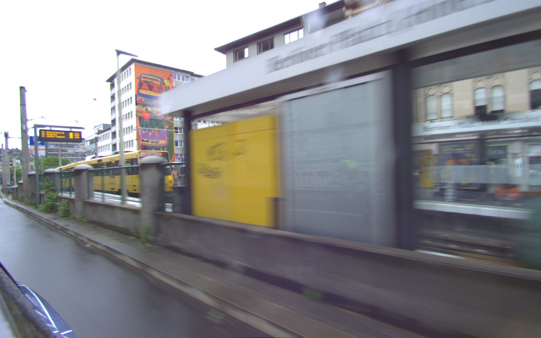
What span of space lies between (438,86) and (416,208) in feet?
3.58

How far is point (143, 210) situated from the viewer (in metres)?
8.70

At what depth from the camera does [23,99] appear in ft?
53.2

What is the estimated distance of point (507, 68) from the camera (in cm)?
346

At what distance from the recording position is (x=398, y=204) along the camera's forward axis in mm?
2727

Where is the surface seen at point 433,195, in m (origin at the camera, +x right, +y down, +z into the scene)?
(1.52, 0.25, 2.56)

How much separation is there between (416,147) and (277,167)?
1.76 metres

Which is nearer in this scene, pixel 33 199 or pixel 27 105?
pixel 33 199

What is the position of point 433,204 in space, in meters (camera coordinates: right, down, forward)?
(1.52, 0.33, 2.56)

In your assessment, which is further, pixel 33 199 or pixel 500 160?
pixel 33 199

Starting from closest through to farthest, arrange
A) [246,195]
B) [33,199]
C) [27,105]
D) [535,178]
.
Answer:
1. [535,178]
2. [246,195]
3. [33,199]
4. [27,105]

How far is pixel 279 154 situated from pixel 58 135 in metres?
13.9

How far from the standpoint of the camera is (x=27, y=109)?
16429 millimetres

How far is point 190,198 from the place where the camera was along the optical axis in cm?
516

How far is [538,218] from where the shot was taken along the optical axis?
233 cm

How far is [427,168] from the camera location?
8.50 feet

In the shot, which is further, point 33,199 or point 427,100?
point 33,199

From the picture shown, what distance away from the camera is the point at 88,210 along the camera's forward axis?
312 inches

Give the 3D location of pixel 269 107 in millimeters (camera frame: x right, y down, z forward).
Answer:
(57, -1073, 5130)

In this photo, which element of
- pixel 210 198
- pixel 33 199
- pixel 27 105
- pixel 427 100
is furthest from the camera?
pixel 27 105

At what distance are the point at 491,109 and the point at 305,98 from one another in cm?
178

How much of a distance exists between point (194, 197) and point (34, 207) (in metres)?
11.7

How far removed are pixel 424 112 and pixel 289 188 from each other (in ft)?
5.58
